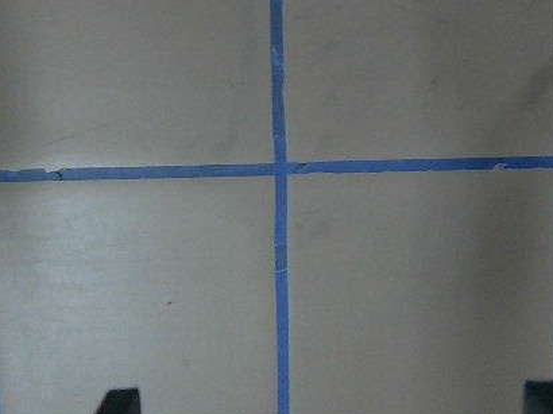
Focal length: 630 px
> hey which is further back, the spot at pixel (552, 385) or the spot at pixel (28, 193)
the spot at pixel (28, 193)
> Between the spot at pixel (3, 244) and the spot at pixel (28, 193), what's the distance, in centimetres?
4.8 centimeters
> Camera distance of the spot at pixel (3, 244), in centimetres?
51.8 centimeters
> From the camera, how far is the spot at pixel (352, 260), in centimetres?
51.9 centimeters
